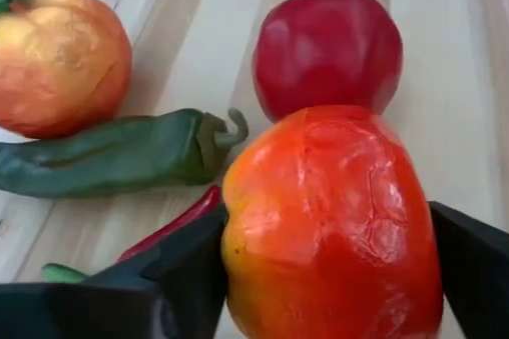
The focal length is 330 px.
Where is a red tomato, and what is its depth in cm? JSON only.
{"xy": [328, 57], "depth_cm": 12.1}
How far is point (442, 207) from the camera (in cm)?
10.0
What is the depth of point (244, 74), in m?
0.191
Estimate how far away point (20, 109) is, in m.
0.145
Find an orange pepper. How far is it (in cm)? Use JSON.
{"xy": [330, 255], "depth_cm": 6.8}
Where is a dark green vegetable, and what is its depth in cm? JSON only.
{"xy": [138, 153], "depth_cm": 13.7}
